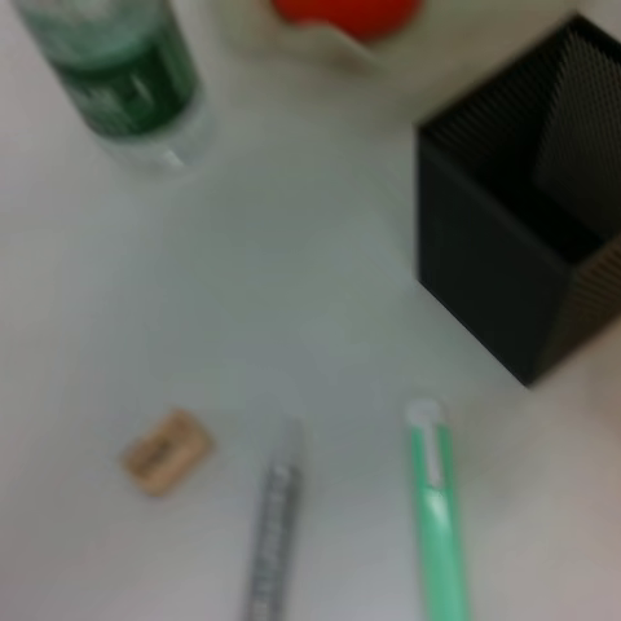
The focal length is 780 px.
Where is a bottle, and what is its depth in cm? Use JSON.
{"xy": [117, 54], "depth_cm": 32.5}
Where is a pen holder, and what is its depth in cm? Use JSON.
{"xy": [566, 177], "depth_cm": 32.5}
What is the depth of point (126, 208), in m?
0.383
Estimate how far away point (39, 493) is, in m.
0.326
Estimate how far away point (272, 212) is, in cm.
37.3
